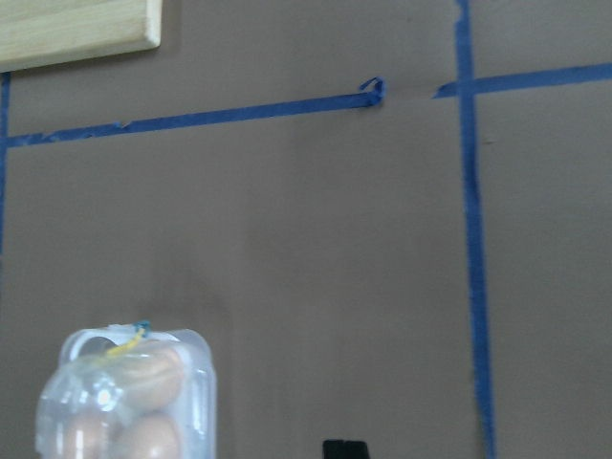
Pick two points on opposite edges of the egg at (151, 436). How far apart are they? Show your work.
Real size ≈ 3.5 cm
Endpoints: (120, 436), (179, 436)
Size in pixels = 179 - 120 = 59 px
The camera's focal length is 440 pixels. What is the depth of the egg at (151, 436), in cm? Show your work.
Distance from the camera = focal length * real size / size in pixels = 440 * 3.5 / 59 = 26.1 cm
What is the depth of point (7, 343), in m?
0.378
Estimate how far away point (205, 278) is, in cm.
32.8
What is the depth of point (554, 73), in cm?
27.1
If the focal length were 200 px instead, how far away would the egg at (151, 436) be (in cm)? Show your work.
Distance from the camera = focal length * real size / size in pixels = 200 * 3.5 / 59 = 11.9 cm
